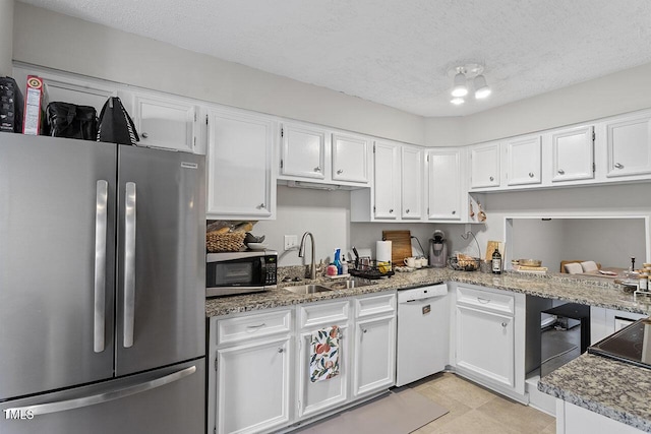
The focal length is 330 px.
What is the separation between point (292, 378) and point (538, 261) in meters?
2.63

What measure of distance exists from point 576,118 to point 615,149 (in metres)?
0.40

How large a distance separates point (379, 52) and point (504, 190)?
188 centimetres

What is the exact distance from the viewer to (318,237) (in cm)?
305

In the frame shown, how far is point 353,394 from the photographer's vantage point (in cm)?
244

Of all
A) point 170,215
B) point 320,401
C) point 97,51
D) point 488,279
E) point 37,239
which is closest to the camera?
point 37,239

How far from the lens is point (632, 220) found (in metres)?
2.60

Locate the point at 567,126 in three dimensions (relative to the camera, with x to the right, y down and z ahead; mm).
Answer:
(1998, -749, 2740)

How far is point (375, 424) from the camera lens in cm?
231

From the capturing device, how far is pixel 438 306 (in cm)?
295

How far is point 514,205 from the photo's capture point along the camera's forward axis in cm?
329

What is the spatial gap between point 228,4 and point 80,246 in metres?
1.41

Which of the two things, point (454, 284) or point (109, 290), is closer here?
point (109, 290)

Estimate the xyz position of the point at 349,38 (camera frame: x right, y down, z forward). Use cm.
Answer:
(15, -112, 208)

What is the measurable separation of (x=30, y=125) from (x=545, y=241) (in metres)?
3.99

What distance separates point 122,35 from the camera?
79.0 inches

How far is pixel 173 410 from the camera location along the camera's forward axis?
5.40 feet

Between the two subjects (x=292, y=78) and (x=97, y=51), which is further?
(x=292, y=78)

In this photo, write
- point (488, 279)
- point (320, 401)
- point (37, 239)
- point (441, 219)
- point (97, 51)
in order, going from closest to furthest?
point (37, 239)
point (97, 51)
point (320, 401)
point (488, 279)
point (441, 219)

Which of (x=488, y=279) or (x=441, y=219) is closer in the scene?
(x=488, y=279)

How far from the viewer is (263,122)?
246cm

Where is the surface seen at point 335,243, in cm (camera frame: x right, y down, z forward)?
(9, 25, 316)

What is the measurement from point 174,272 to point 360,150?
193 centimetres
